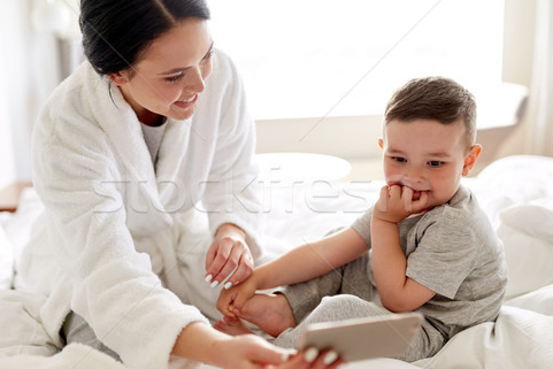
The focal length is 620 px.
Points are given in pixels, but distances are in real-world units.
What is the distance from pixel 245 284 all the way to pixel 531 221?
647 mm

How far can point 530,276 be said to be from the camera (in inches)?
51.0

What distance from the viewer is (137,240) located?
1302 mm

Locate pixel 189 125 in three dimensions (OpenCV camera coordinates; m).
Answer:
(-0.18, -0.12, 1.28)

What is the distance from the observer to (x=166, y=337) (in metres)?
0.86

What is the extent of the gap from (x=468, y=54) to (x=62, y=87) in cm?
241

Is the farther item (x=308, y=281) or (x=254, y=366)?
(x=308, y=281)

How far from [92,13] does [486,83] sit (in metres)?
2.47

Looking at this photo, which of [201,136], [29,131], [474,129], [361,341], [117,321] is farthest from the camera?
[29,131]

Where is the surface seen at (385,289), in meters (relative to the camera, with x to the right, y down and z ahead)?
(0.18, 0.18, 1.06)

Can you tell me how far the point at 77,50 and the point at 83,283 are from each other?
71.3 inches

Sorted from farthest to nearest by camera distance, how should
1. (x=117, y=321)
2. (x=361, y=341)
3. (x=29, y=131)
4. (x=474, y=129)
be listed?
(x=29, y=131) → (x=474, y=129) → (x=117, y=321) → (x=361, y=341)

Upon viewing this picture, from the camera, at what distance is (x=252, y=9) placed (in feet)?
9.90

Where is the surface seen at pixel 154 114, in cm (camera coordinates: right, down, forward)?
(-26, -15, 129)

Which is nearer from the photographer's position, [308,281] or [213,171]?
[308,281]

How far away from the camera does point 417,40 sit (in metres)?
3.14

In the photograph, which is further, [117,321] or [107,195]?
[107,195]

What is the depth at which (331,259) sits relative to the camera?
1206 mm

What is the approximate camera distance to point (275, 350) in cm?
72

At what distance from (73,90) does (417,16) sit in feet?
7.46

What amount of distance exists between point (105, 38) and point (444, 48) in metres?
2.44

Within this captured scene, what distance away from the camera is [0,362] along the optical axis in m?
0.85

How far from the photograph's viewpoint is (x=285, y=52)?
3.09 m
